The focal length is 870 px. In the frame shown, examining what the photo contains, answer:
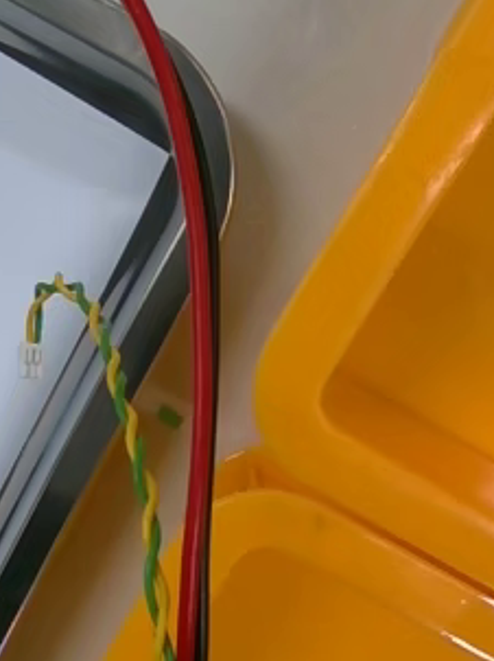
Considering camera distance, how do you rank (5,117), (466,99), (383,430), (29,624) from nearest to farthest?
(466,99) → (383,430) → (5,117) → (29,624)

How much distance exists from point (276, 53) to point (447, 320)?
0.09 meters

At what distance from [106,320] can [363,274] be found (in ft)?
0.29

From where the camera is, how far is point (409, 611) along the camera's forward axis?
0.20 meters

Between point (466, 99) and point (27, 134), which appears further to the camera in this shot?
point (27, 134)

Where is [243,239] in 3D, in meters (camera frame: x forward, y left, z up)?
(0.257, 0.001, 0.025)

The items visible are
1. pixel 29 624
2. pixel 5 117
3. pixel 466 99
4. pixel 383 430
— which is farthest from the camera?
pixel 29 624

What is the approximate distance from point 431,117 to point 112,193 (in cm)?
10.0

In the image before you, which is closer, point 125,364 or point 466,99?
point 466,99

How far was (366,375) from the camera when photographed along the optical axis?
0.855ft

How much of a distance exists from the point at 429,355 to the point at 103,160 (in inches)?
4.30

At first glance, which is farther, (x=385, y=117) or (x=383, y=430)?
(x=385, y=117)

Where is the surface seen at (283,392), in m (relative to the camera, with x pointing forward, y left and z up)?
(0.195, -0.008, -0.014)

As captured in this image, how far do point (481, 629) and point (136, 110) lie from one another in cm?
16.1

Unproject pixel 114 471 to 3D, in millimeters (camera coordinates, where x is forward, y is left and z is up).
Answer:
(265, 41, -44)

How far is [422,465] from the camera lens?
0.21 m

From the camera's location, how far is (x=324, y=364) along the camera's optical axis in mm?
194

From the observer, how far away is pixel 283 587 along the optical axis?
269mm

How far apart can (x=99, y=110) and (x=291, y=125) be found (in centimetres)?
5.4

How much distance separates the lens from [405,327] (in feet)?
0.85

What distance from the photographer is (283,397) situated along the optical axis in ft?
0.64

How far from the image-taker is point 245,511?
19.9cm

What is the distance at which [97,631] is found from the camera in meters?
0.27
